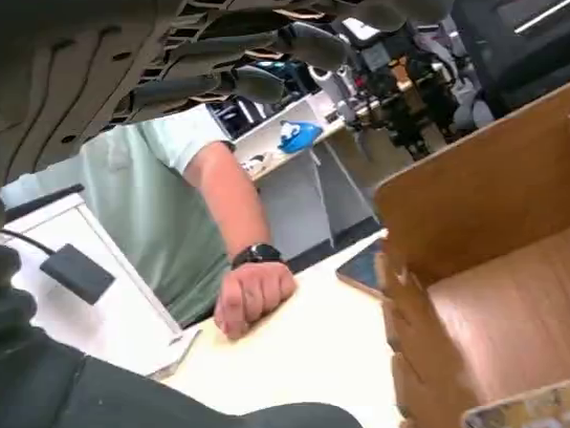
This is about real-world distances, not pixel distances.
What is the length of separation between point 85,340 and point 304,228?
2250mm

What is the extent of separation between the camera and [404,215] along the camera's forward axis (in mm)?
219

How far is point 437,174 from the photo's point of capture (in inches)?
8.23

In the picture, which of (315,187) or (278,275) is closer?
(278,275)

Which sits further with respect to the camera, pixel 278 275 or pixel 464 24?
pixel 464 24

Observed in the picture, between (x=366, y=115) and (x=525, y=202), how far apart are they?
1784 millimetres

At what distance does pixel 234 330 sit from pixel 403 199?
14.02 inches

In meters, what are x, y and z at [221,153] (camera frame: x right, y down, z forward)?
(-0.100, -0.098, 0.757)

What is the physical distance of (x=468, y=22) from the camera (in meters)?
1.209

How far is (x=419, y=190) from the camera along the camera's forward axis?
0.213 meters

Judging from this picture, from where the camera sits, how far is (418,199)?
0.704 ft

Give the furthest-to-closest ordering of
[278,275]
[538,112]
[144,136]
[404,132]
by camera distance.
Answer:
[404,132] > [144,136] > [278,275] > [538,112]

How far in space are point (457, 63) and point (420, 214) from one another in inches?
70.05

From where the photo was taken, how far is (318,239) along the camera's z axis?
277.5 cm

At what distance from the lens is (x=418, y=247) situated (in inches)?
8.84

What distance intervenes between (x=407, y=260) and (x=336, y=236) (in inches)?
99.73

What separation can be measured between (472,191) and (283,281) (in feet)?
1.210

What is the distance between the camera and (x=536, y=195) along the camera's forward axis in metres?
0.205

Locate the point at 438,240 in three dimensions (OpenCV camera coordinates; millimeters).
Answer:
(78, 14, 222)

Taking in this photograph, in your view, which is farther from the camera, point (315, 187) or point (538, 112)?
point (315, 187)

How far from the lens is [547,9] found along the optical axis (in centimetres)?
114.0

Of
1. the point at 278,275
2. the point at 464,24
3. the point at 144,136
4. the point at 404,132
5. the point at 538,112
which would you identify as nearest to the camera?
the point at 538,112

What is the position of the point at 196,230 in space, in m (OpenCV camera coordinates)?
(-0.163, 0.031, 0.875)
